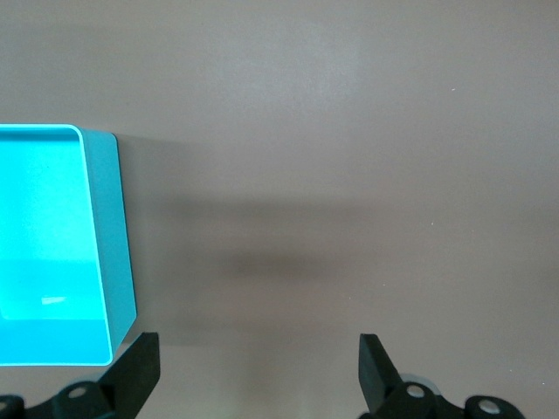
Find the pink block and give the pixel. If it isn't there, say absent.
absent
Is a turquoise tray in the frame?
Yes.
Find the distance between the spot at [62, 182] and the camera. I need it in m. A rough figure will do. Just the number.
0.50
